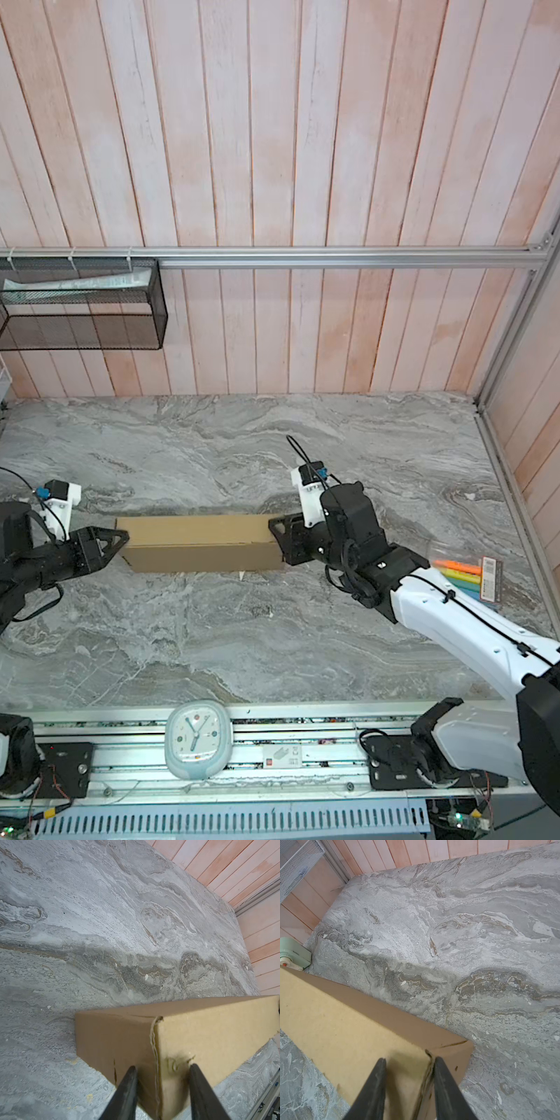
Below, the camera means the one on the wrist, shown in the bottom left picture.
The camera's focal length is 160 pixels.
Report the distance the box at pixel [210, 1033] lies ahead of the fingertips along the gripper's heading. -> Along the tool axis, the box at pixel [210, 1033] sits beyond the tool tip by 2.5 centimeters.
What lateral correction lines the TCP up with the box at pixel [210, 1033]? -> The arm's lateral step to align the jaws with the box at pixel [210, 1033] is 3.6 centimeters to the right.
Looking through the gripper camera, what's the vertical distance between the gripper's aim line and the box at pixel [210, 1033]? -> According to the wrist camera, the box at pixel [210, 1033] sits relative to the claw's center line at 0.6 centimeters up.
